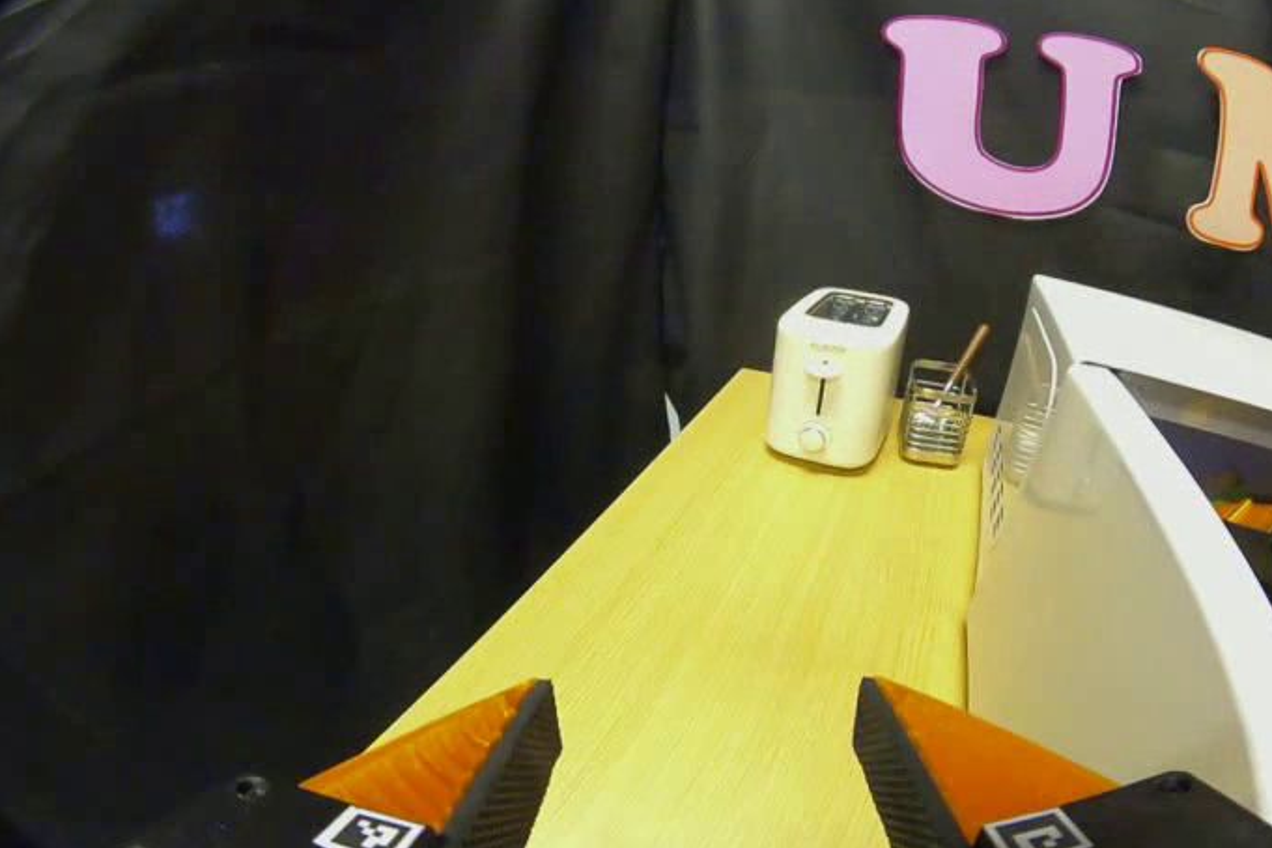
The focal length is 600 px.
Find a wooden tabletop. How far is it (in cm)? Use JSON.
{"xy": [733, 624], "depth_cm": 42.7}
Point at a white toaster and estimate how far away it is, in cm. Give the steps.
Pixel: (835, 376)
Edges: (773, 369), (895, 388)
Apparent size = √((895 − 773)² + (388 − 369)²) = 123 px
True size ≈ 13.1 cm
Distance from the camera = focal length × true size / apparent size = 600 × 13.1 / 123 = 63.9 cm
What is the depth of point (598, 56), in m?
0.600
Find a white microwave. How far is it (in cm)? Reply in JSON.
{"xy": [1209, 372], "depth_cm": 30.8}
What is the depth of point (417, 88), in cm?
39.8
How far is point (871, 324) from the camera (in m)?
0.622
